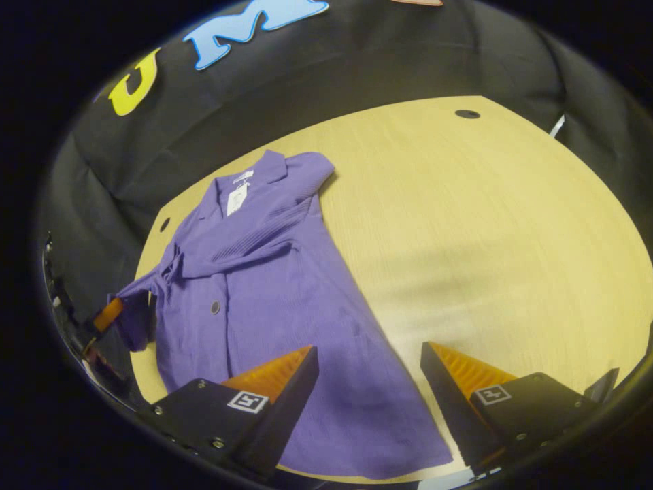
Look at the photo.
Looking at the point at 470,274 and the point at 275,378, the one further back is the point at 470,274.
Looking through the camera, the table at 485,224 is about 20 cm away.
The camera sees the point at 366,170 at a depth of 33 cm.
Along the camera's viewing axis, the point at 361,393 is 15 cm out.
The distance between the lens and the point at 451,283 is 18 cm.
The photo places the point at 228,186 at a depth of 47 cm.
